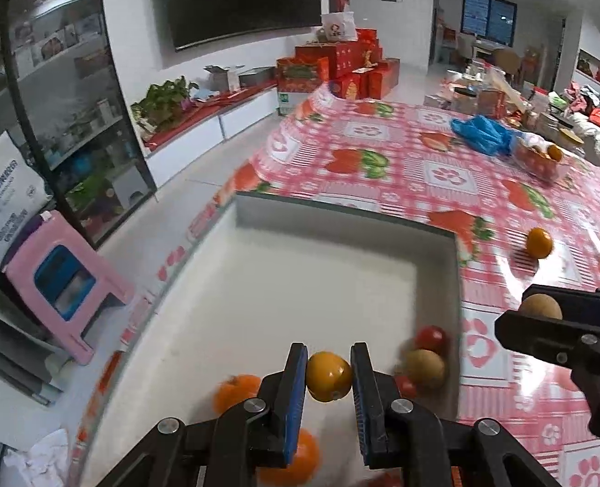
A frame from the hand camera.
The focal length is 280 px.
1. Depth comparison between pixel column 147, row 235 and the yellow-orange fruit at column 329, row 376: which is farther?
Pixel column 147, row 235 lies farther out.
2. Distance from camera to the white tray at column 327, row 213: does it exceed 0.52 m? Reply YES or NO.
NO.
